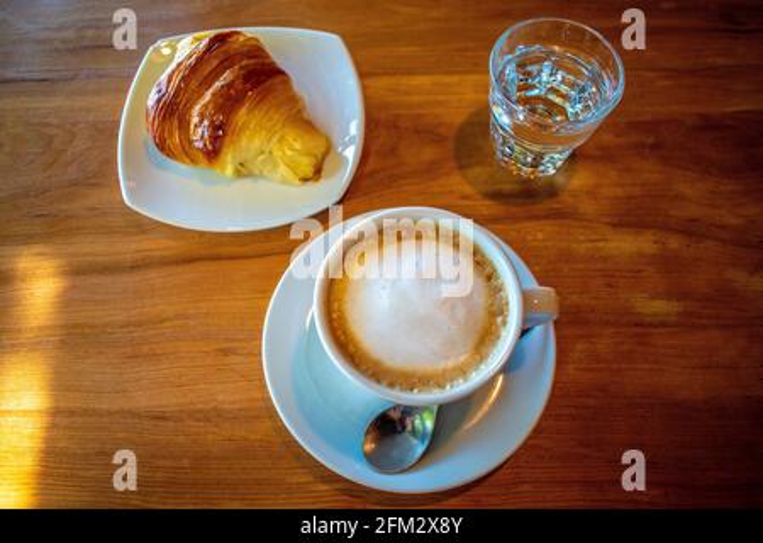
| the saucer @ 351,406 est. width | 5.4 inches |
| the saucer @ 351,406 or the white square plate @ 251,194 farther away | the white square plate |
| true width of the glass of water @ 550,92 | 2.9 inches |
